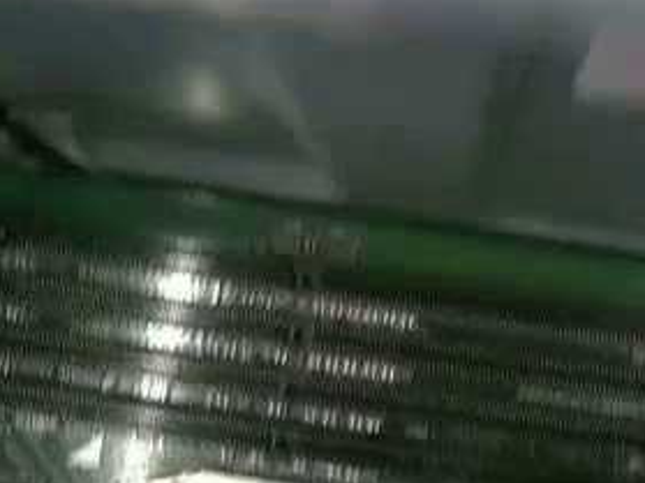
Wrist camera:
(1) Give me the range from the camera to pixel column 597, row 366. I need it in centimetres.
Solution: 16.8 cm.
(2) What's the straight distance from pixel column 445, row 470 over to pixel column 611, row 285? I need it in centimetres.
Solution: I'd say 4.7 cm.
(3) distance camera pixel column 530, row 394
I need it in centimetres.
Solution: The depth is 16.9 cm.
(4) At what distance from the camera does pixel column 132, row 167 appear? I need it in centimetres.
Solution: It's roughly 17.9 cm from the lens.
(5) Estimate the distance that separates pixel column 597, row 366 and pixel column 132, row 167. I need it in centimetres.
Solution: Best guess: 9.6 cm.
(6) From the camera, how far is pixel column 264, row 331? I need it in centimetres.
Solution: Estimated at 17.6 cm.
